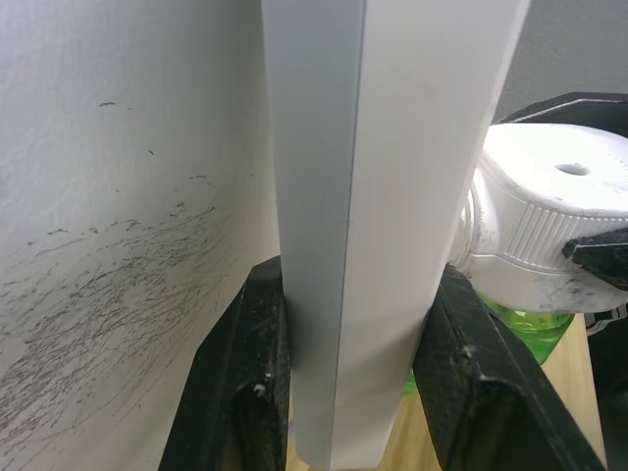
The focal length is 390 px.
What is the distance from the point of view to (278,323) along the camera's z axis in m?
0.068

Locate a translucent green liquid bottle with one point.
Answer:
(530, 329)

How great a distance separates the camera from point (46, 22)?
62 mm

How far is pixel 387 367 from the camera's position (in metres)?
0.080

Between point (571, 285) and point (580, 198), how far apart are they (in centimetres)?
2.2

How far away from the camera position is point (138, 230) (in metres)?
0.092

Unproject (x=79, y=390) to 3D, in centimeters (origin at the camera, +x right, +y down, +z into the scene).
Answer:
(-5.7, 3.9, 9.4)

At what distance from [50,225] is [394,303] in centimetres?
6.6

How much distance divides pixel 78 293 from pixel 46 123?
37 millimetres

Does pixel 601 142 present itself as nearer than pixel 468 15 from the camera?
No

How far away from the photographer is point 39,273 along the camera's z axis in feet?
0.244

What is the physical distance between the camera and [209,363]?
0.062 m

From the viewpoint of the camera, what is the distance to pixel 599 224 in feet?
0.276

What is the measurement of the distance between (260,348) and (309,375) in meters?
0.025

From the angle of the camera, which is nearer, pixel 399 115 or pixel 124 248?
pixel 399 115

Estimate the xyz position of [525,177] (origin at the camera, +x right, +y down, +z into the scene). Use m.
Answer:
(0.051, -0.012, 0.093)

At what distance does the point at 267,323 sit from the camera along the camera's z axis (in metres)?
0.066

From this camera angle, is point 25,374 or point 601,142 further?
point 601,142

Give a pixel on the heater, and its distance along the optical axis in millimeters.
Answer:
[550, 215], 86 millimeters
